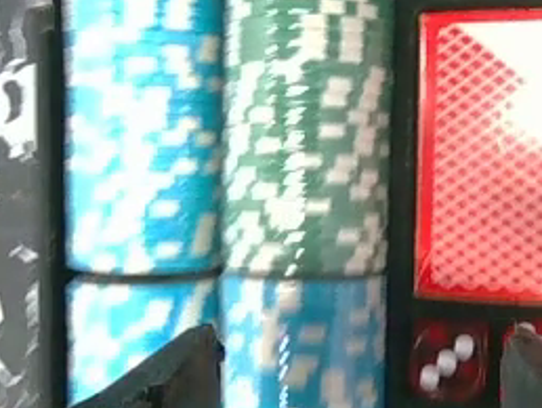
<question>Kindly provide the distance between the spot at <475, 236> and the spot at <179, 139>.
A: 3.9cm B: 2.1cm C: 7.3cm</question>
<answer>C</answer>
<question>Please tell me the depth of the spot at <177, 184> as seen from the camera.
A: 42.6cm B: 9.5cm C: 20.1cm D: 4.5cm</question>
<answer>C</answer>
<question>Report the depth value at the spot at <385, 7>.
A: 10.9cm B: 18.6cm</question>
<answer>B</answer>
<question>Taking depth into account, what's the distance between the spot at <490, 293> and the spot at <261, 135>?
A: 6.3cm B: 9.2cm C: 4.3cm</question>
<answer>A</answer>
